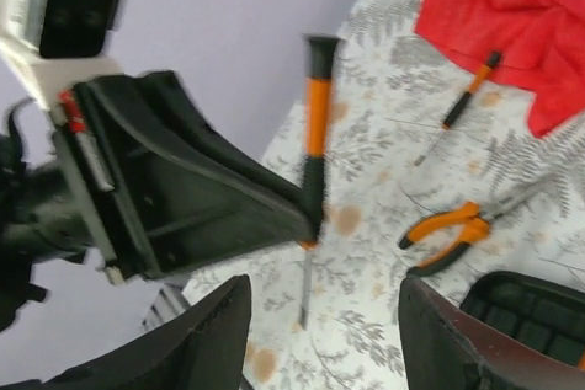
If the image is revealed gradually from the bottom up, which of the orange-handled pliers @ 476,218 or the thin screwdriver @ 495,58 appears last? the thin screwdriver
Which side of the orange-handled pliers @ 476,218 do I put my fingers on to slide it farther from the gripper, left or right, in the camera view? left
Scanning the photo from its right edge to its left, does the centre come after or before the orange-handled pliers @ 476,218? after
